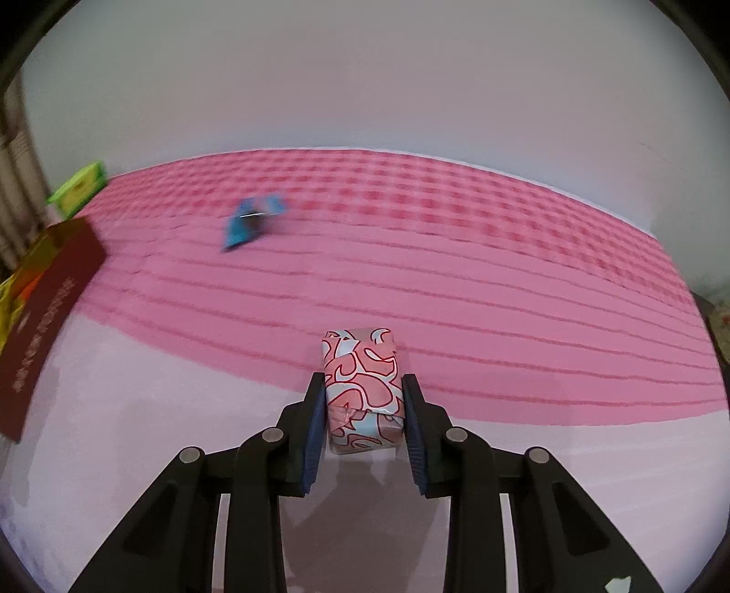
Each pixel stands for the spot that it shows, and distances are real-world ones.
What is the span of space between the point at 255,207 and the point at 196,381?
0.129 meters

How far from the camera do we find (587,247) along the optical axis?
21.1 centimetres

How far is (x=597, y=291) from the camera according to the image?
0.176m

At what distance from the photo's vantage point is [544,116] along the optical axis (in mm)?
227

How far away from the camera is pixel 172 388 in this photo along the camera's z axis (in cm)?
12.5

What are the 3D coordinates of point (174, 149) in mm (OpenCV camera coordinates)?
(-317, -267, 333)

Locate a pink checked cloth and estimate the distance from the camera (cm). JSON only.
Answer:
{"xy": [456, 274], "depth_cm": 17.9}

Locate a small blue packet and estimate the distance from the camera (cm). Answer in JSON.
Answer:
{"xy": [251, 221], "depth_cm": 19.0}

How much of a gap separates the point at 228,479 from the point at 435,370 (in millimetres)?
107

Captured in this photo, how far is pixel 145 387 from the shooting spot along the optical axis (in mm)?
123

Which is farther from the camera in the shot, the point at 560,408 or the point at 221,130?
the point at 221,130

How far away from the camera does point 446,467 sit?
0.067 metres

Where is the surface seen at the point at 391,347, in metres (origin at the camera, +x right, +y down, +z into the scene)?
(0.011, 0.016, 0.116)

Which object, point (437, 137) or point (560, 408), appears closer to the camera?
point (560, 408)

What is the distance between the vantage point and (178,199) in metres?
0.253

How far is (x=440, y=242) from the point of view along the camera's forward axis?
199 millimetres

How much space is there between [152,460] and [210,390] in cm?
5.4

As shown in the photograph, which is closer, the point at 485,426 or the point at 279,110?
the point at 485,426

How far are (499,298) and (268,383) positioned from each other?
0.147 m
